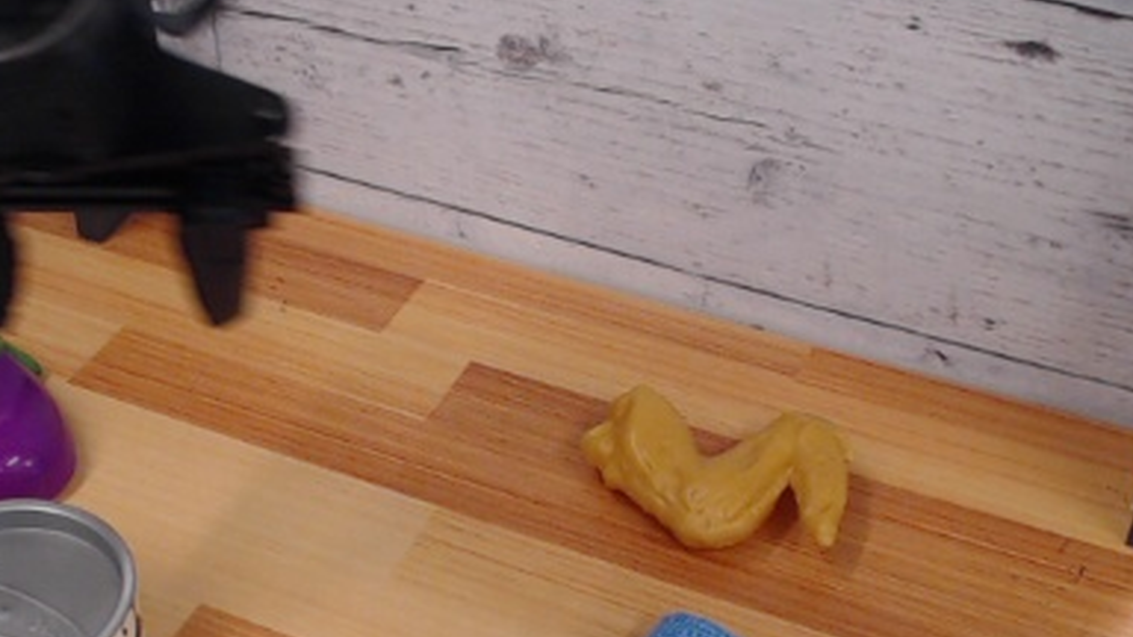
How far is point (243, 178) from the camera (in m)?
0.383
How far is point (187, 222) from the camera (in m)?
0.382
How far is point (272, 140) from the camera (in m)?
0.369
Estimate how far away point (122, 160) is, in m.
0.368
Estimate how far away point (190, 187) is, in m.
0.385
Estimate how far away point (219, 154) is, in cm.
38.0
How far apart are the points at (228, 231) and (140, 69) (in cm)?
3.8
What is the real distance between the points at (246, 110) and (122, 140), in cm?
2.6
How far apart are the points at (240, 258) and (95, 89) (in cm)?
5.4
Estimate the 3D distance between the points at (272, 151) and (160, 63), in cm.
2.9
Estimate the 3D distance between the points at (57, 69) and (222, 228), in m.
0.056
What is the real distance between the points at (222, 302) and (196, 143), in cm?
5.4
